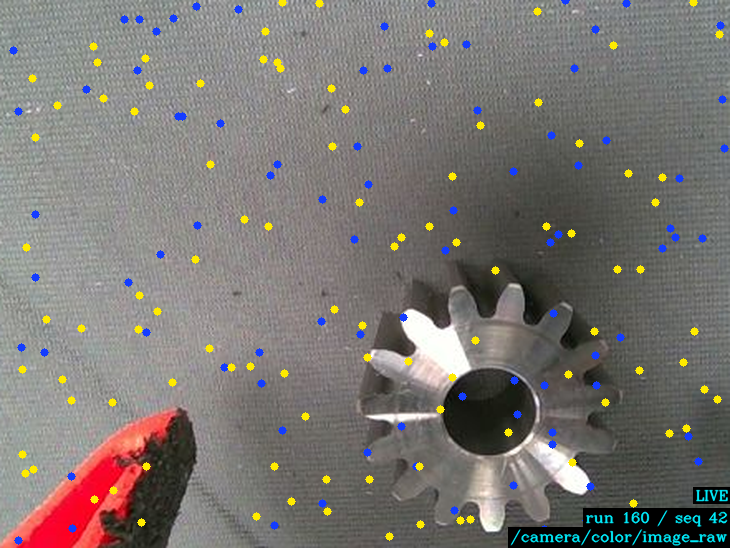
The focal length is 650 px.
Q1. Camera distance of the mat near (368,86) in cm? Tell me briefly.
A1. Somewhere near 11.5 centimetres.

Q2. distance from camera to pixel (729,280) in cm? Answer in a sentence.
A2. I'd say 11.5 centimetres.

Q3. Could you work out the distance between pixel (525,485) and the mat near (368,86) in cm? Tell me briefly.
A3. About 7.3 centimetres, straight-line.

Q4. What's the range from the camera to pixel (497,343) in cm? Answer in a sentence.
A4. The camera is 9.8 centimetres from pixel (497,343).

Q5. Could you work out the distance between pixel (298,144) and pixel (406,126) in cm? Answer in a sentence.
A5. It's about 2.0 centimetres.

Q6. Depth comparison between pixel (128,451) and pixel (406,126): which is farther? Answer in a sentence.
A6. Pixel (406,126) is further.

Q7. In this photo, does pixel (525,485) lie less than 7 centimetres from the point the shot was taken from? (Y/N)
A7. N

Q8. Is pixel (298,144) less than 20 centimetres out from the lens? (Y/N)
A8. Y

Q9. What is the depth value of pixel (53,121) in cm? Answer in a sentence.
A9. I'd say 12.1 centimetres.

